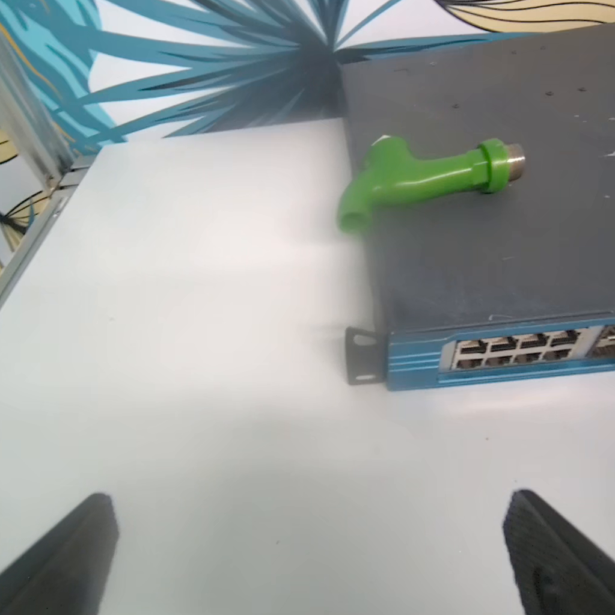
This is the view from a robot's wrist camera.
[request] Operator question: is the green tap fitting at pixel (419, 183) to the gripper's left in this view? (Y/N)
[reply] N
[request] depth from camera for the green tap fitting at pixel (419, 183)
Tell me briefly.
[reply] Roughly 22.4 cm.
